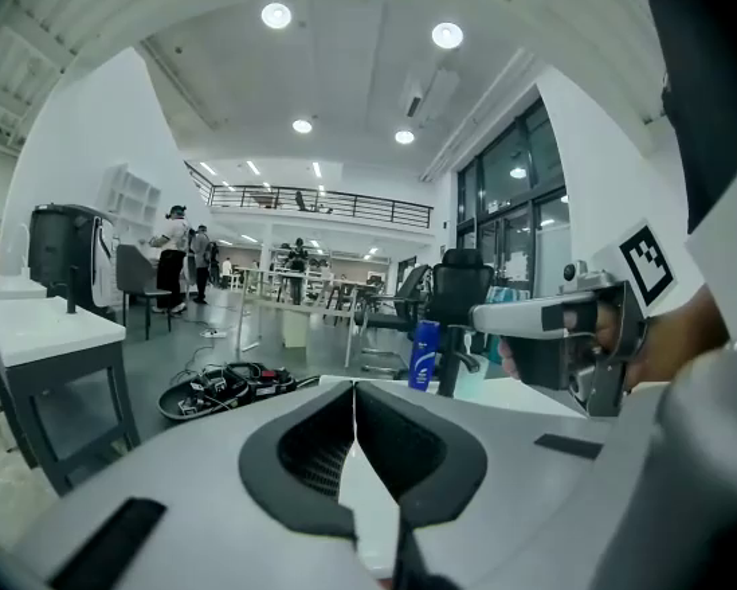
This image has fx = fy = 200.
For this image, determine the depth of the point at (383, 235). I need it in feet. 19
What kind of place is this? A large indoor workspace
Is the separation between the point at (192, 371) and the camera under 2 ft? Answer yes or no. No
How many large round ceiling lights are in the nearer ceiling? There are four large round lights in the nearer ceiling.
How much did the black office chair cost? I can't tell the chair's price from the photo.
Which one is farther, camera-wise: the blue bottle seen at (424, 354) or the point at (447, 204)? point at (447, 204)
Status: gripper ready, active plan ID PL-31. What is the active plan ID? The active plan ID is PL-31.
Which is nearer to us in this shot, the point at (521, 161) or the point at (282, 239)? point at (521, 161)
